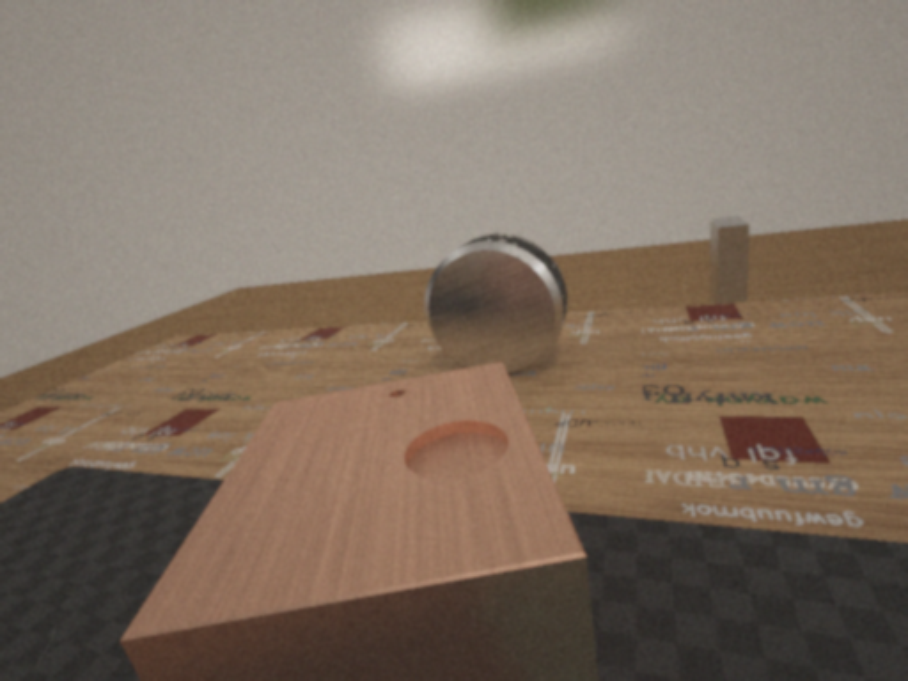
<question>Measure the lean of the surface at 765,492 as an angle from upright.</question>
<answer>90°</answer>
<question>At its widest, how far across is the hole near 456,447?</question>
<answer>2.6 centimeters</answer>
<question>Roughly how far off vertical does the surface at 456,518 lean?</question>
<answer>90°</answer>
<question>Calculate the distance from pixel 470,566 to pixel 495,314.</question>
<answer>21.2 centimeters</answer>
